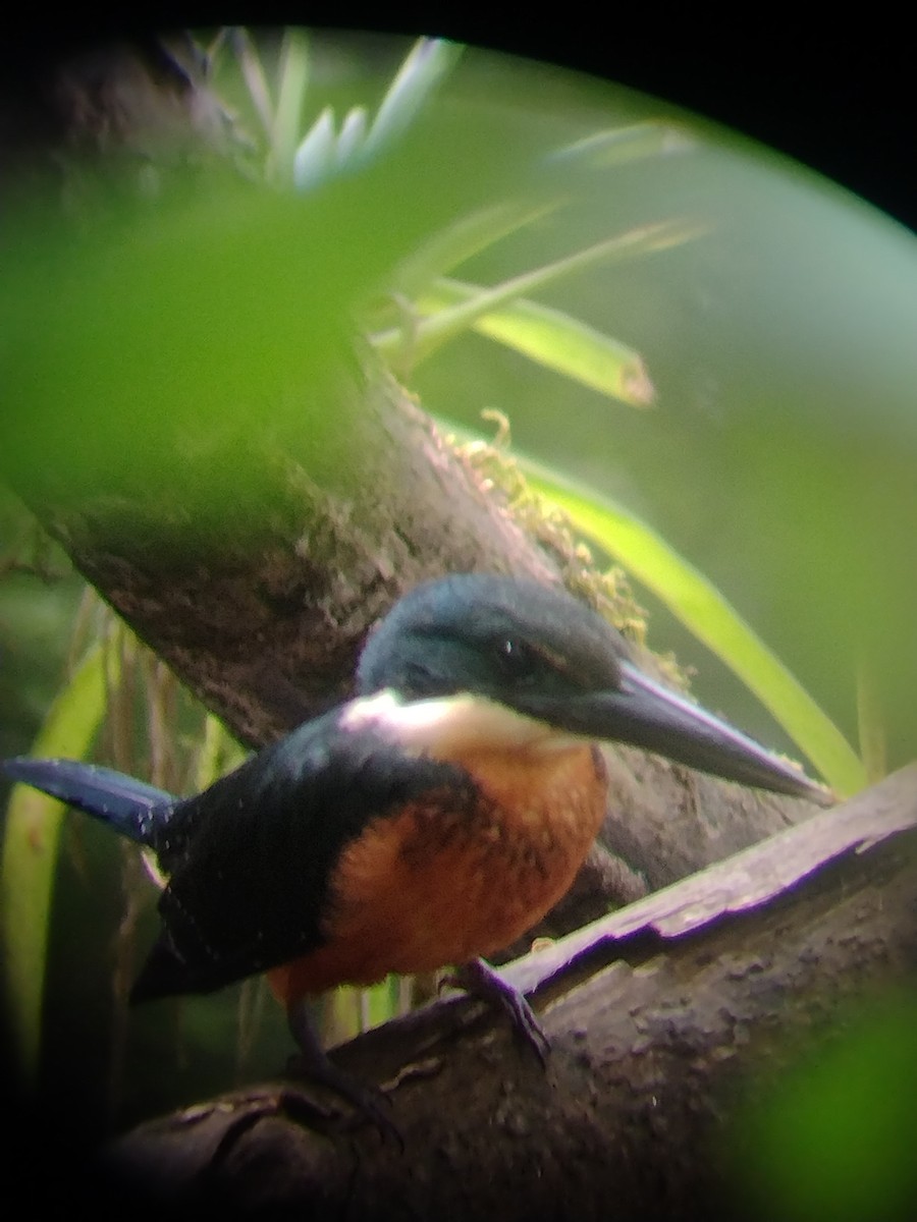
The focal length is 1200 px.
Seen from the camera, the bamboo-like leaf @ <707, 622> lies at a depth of 22.4 centimeters.
